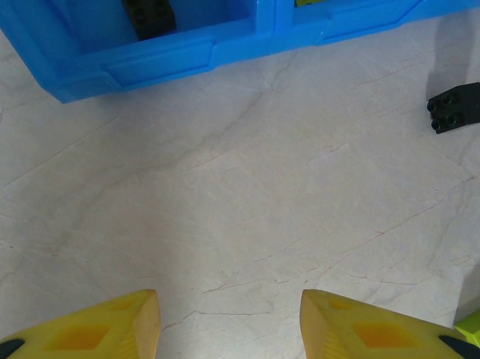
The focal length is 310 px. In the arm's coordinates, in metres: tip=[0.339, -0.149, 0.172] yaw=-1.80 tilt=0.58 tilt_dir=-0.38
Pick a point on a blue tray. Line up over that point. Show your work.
Blue tray: at (80, 47)
Where the gripper would land: (209, 257)
Error right in the picture: about -0.103 m
Error up in the picture: about 0.166 m
Picture right, in the arm's axes = (cos(yaw), sin(yaw)) = (cos(-1.80), sin(-1.80)) = (-0.227, -0.974)
Picture up, in the arm's axes = (-sin(yaw), cos(yaw)) = (0.974, -0.227)
Move = error right * picture right + error up * picture up = -0.103 * (-0.227, -0.974) + 0.166 * (0.974, -0.227) = (0.185, 0.063) m
Goal = tip + move = (0.339, -0.149) + (0.185, 0.063) = (0.524, -0.086) m
Length of the move = sqrt(0.185^2 + 0.063^2) = 0.195 m
Lined up before the move (within 0.02 m)? 0.195 >= 0.02, so no
